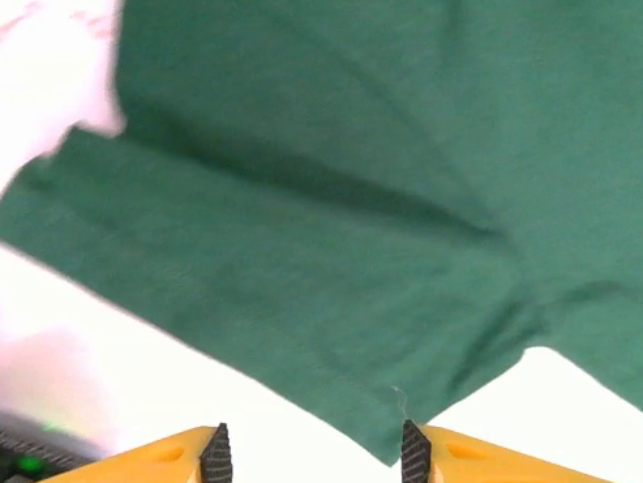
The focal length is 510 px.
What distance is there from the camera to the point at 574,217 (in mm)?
232

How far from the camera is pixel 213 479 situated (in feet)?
0.259

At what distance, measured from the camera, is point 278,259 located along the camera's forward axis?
8.06 inches

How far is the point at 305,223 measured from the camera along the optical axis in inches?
8.08

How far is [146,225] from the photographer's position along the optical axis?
0.624 feet

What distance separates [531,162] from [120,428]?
0.204 metres

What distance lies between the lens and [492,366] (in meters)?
0.234

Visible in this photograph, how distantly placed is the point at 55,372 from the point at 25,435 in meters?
0.028

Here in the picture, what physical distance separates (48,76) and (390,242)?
0.142 m

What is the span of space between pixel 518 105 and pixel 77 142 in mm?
175

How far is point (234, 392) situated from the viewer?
20.9 cm

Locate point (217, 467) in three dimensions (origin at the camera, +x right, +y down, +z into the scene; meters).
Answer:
(-0.017, 0.037, 0.082)

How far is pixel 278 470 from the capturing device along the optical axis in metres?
0.218

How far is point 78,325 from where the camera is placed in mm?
191

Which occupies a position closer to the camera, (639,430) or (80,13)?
(80,13)

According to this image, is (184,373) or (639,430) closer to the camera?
(184,373)

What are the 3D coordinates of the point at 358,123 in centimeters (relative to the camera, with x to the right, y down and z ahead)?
(1.4, -4.6, 20.4)

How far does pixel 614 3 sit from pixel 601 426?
196mm

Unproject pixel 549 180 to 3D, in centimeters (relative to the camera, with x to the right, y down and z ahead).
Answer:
(9.9, -2.6, 22.7)

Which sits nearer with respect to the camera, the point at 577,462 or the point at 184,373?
the point at 184,373

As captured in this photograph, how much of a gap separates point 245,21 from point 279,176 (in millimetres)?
58
